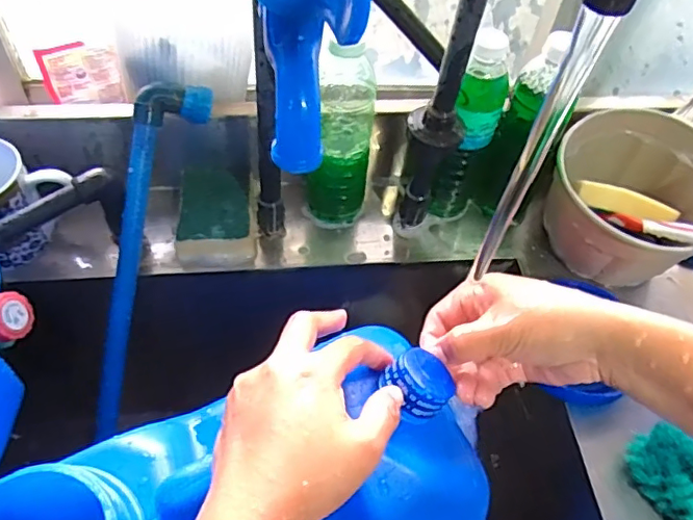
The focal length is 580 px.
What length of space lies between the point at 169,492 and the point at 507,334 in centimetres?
21.2

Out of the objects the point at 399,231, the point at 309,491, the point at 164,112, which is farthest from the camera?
the point at 399,231

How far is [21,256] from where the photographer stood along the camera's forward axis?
56.4 centimetres

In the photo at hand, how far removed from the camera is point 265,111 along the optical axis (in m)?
0.479

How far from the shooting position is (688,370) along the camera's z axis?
1.014ft

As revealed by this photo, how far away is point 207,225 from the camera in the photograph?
580 mm

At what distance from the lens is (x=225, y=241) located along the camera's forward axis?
0.578 metres

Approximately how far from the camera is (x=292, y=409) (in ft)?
0.955

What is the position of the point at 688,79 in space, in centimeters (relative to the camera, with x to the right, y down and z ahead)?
(41.9, -22.2, 71.0)

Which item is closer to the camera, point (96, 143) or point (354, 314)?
point (96, 143)

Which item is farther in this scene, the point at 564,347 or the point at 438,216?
the point at 438,216

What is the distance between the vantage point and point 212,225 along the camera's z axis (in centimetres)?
58.1

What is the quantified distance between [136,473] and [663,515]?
1.357 ft

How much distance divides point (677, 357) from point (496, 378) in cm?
10.7

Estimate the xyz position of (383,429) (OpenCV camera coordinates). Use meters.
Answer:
(0.019, 0.087, 0.297)

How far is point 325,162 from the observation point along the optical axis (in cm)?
56.0

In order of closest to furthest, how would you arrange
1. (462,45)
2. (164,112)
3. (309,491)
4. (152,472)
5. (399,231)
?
(309,491) < (152,472) < (462,45) < (164,112) < (399,231)

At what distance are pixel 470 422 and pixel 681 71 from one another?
556 millimetres

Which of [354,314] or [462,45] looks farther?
[354,314]

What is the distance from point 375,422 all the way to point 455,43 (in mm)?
298

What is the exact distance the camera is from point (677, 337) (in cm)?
31.3

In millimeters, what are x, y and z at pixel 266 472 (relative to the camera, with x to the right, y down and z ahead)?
(-37, 100, 272)

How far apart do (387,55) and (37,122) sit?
39.3 cm
